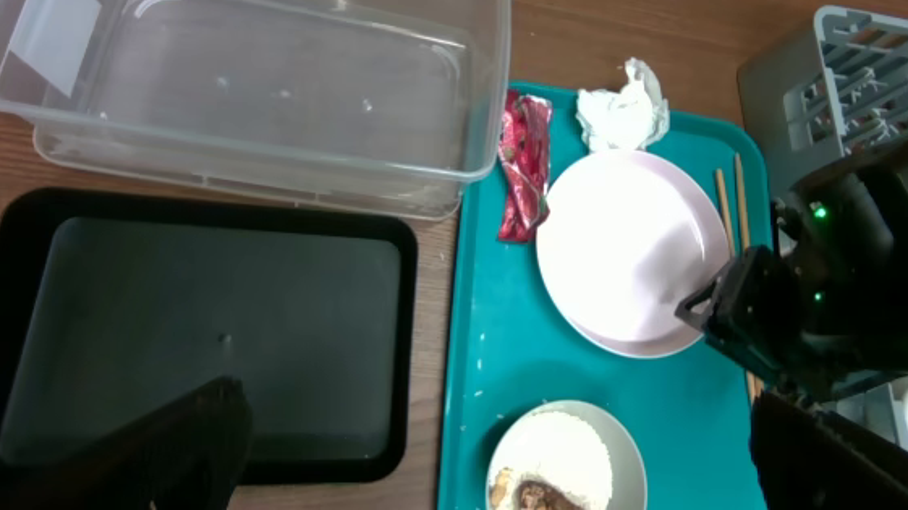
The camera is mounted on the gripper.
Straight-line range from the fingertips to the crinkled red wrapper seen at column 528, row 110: 39.4 centimetres.
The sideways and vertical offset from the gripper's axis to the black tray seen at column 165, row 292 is 24.6 centimetres left and 14.3 centimetres down.
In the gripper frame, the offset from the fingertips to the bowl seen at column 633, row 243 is 11.9 centimetres right, 15.8 centimetres down and 35.1 centimetres forward.
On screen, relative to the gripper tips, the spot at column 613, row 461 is lower.
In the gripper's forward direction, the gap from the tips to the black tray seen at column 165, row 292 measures 24.7 centimetres.
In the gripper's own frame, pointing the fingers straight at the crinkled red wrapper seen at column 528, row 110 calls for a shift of 2.2 centimetres right and 4.6 centimetres down.
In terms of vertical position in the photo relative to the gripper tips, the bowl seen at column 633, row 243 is further up.
